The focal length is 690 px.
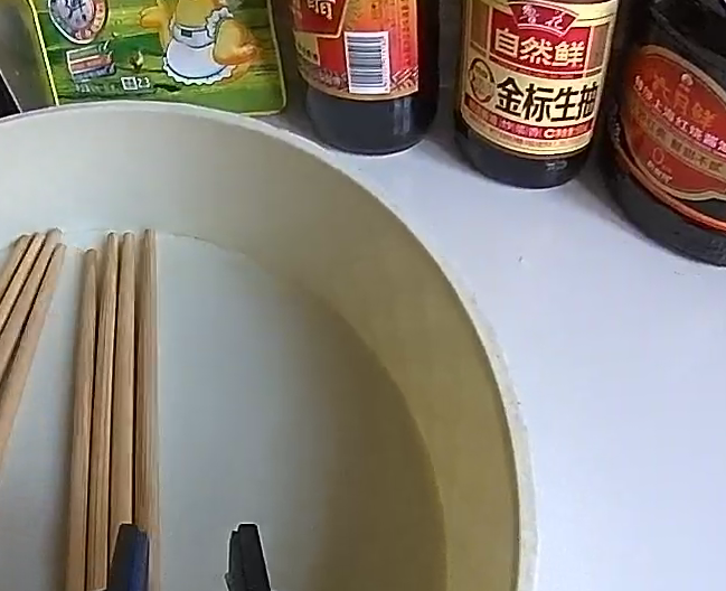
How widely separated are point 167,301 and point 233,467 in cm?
7.0

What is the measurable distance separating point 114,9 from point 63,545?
25.2cm

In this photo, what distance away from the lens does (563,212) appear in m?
0.302

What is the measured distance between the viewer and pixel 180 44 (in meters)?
0.312

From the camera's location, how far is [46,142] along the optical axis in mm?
229

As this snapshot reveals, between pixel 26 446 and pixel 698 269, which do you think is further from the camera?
pixel 698 269

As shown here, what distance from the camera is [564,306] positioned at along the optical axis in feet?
0.888

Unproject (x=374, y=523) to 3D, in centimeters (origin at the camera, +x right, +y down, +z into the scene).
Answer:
(0.5, 6.5, 19.3)

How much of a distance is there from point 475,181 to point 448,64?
0.189ft

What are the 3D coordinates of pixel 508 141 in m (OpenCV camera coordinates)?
(0.064, -0.066, 0.288)

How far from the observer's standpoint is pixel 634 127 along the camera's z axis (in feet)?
0.882

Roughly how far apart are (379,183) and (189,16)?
0.119 m

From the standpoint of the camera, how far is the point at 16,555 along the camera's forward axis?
183mm

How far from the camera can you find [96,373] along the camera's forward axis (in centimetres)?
21.9

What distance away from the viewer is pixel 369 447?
20.7 centimetres

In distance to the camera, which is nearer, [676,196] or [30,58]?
[676,196]

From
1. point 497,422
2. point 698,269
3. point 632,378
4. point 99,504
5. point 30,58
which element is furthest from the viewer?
point 30,58

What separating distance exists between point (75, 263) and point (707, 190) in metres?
0.255

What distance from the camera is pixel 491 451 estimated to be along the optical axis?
6.18 inches

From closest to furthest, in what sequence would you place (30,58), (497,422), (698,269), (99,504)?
(497,422) < (99,504) < (698,269) < (30,58)

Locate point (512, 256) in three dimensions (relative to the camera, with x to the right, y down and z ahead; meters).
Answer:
(0.064, -0.017, 0.286)

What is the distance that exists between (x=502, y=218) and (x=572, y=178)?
4.6 centimetres

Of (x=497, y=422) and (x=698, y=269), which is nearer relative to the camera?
(x=497, y=422)
